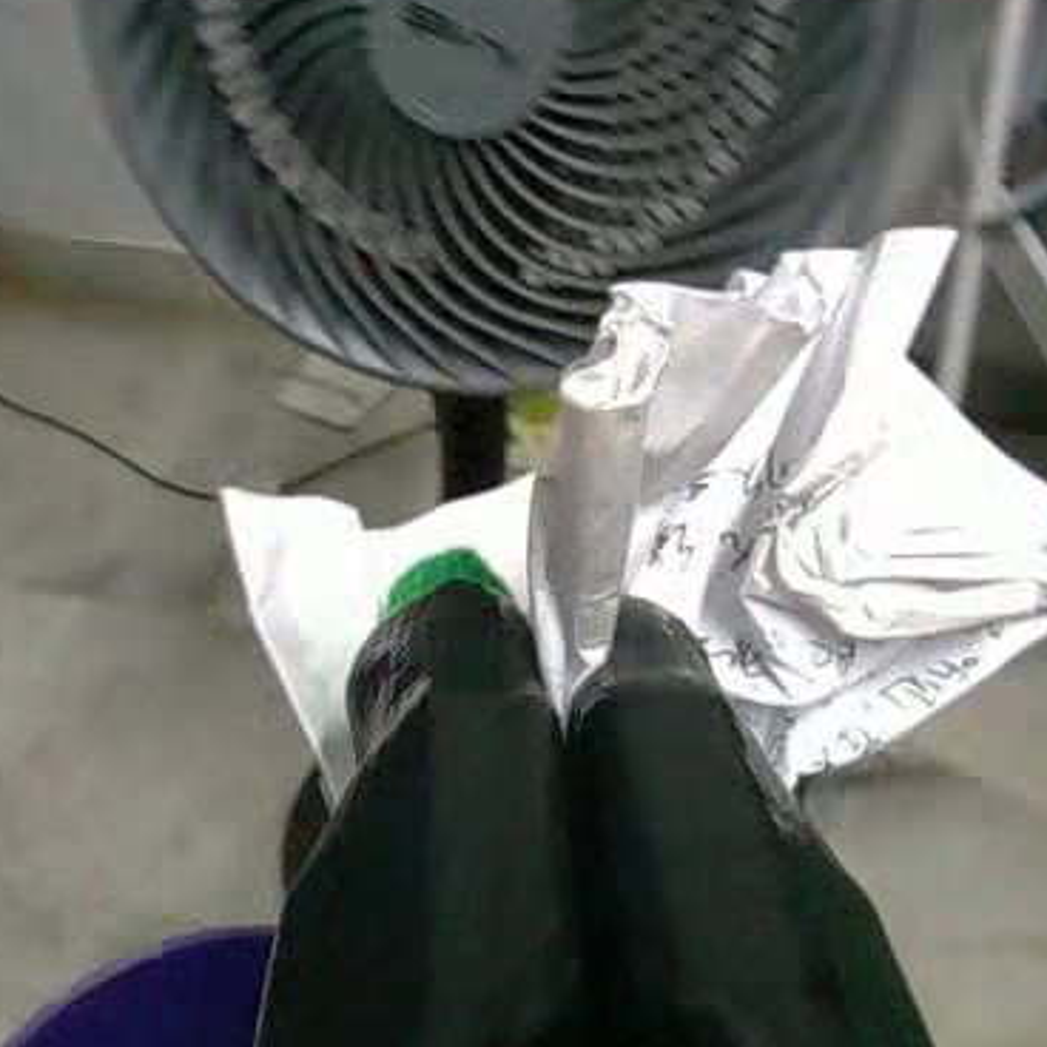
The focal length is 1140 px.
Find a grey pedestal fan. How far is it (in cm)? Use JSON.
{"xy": [419, 126], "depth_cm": 39.1}
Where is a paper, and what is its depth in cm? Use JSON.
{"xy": [761, 473], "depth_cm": 10.5}
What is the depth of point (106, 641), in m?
1.032
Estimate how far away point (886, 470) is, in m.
0.104
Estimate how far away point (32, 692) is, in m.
0.995
